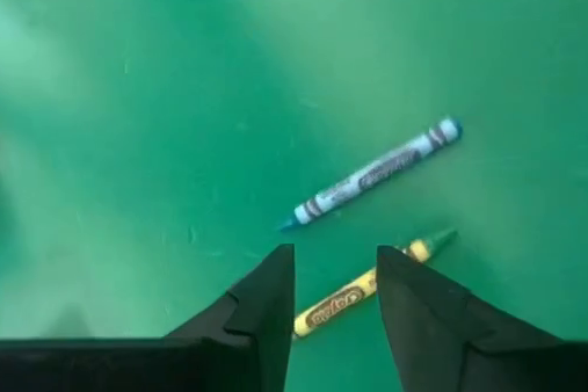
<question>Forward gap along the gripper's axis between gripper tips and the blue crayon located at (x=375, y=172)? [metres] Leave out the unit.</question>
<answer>0.062</answer>
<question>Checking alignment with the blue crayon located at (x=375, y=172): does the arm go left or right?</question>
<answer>right</answer>
